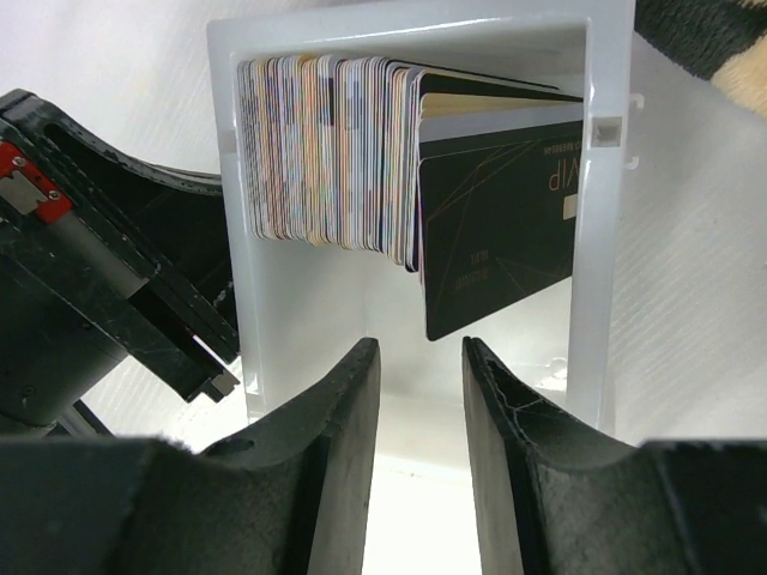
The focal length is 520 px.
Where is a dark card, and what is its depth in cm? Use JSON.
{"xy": [499, 179], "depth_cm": 15.7}
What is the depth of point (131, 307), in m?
0.146
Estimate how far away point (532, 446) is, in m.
0.074
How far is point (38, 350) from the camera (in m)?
0.144
